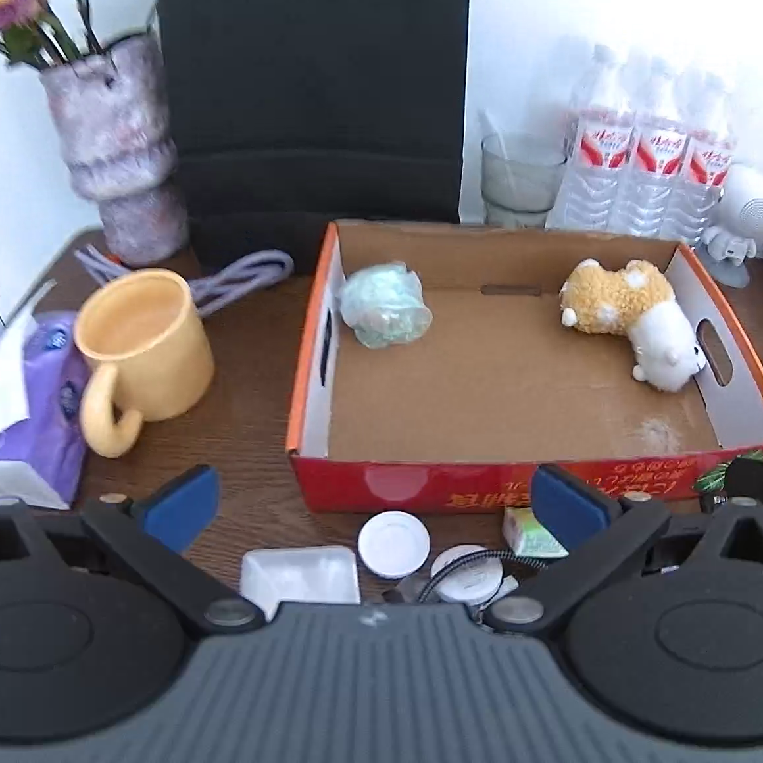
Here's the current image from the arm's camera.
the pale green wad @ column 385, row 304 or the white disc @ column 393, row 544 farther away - the pale green wad
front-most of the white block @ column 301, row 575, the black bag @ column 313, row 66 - the white block
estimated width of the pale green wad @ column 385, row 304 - 6.5 centimeters
